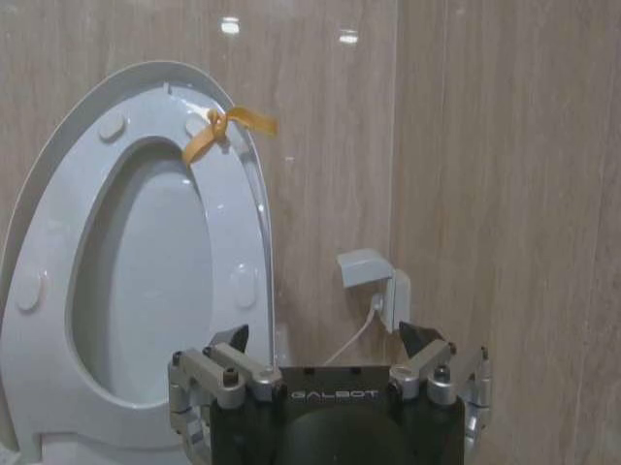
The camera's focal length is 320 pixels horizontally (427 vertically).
- Work out whether the spot at pixel (141, 122) or the spot at pixel (503, 33) is the more distant one.
- the spot at pixel (141, 122)
- Tell me the distance from the camera to the spot at pixel (514, 169).
- 38.3 centimeters
- Is the gap between the camera and the spot at pixel (387, 152) smaller than 110 centimeters?
- yes
- Please report how much more distance separates the camera from the spot at pixel (375, 96) than from the spot at pixel (110, 393).
- 32.9 centimeters
- Estimate the camera's range to the spot at pixel (134, 179).
- 50.1 centimeters
- Distance of the spot at pixel (110, 393) relative to the spot at pixel (134, 179)?
- 24.5 centimeters
- How far is the spot at pixel (141, 122) from the spot at pixel (375, 96)?
- 52.6 centimeters
- Distance between the spot at pixel (387, 152) and the spot at pixel (514, 169) please
- 40.7 centimeters
